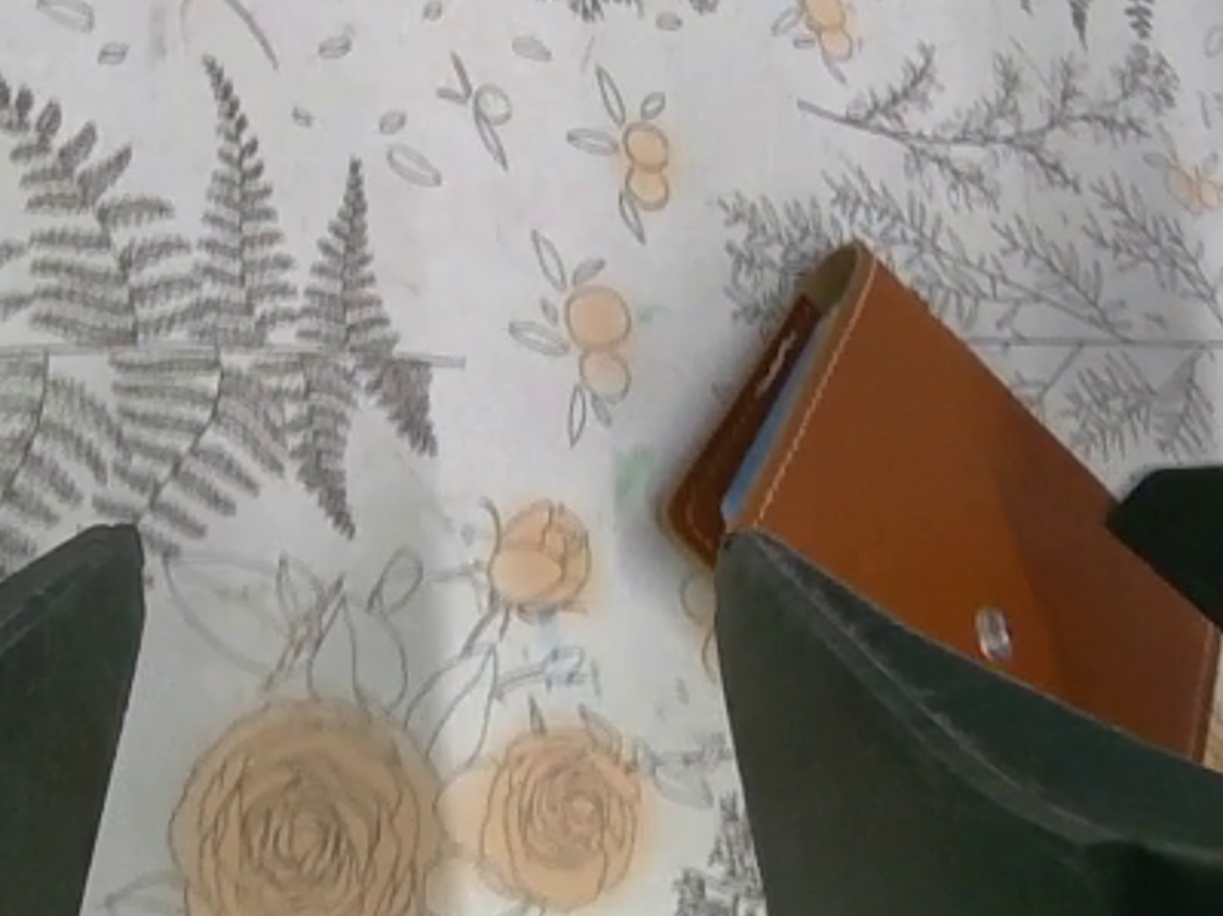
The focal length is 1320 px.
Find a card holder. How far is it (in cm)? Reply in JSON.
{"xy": [872, 454], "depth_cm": 21.9}
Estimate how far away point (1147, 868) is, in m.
0.06
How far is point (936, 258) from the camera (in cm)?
26.9
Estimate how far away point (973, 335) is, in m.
0.27
